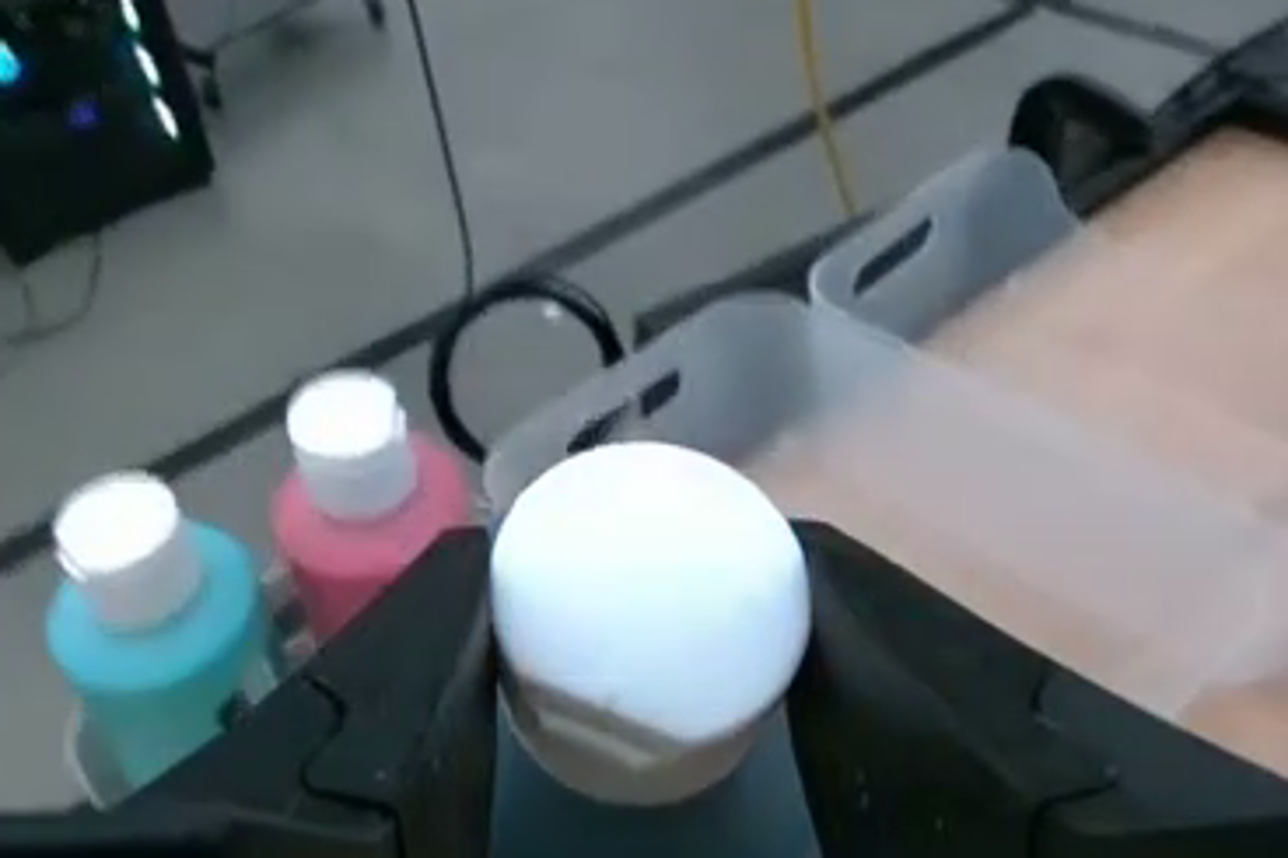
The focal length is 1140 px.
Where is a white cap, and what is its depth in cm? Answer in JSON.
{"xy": [127, 544], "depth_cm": 24.6}
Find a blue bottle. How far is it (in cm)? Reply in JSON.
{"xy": [155, 621], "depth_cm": 25.4}
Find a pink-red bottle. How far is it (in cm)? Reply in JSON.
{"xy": [376, 495], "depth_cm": 26.9}
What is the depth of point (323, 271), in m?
2.161
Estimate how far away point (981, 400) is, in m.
0.368
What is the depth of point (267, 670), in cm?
27.5
